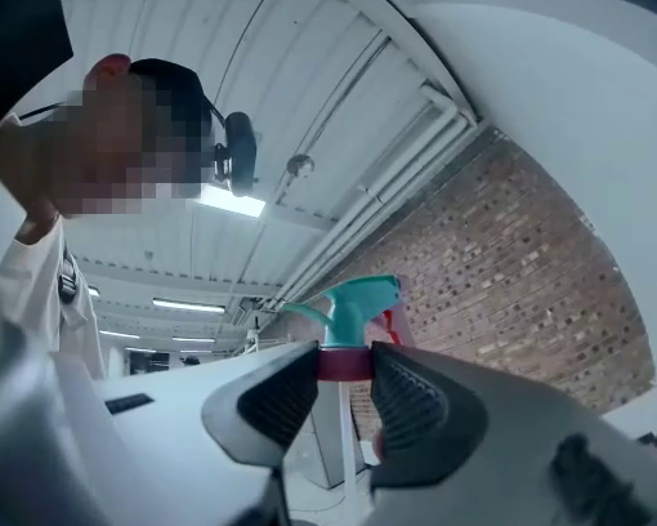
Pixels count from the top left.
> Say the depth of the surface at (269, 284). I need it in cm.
The surface at (269, 284) sits about 350.4 centimeters away.
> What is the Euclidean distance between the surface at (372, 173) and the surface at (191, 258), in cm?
I'd say 262.8 centimeters.
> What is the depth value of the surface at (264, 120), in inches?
Its depth is about 50.9 inches.
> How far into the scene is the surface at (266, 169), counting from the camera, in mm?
Around 1685 millimeters.
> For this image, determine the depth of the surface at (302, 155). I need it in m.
Close to 1.234 meters.
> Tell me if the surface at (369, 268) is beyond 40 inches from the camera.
Yes
